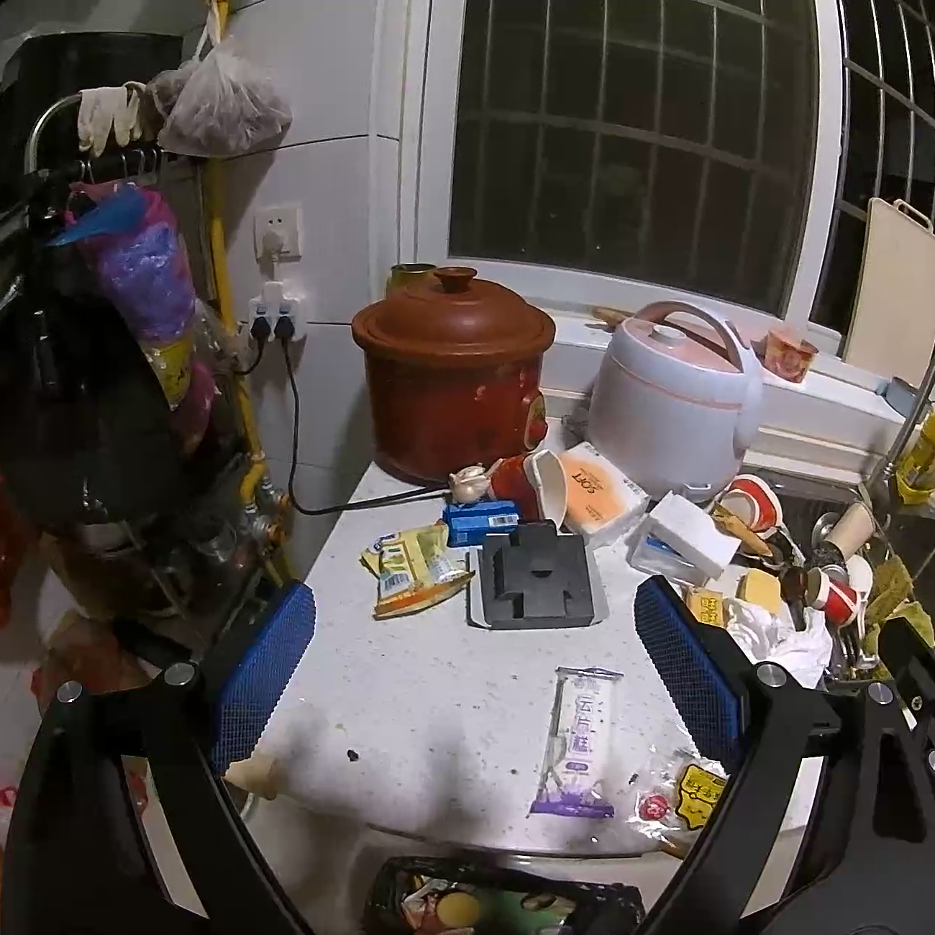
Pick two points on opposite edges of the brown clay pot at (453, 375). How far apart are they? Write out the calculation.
True size ≈ 22.5 cm
Opposite edges: (441, 268), (479, 463)
Apparent size = √((479 − 441)² + (463 − 268)²) = 199 px
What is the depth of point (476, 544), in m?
0.455
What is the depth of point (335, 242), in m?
0.580
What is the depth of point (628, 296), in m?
0.660
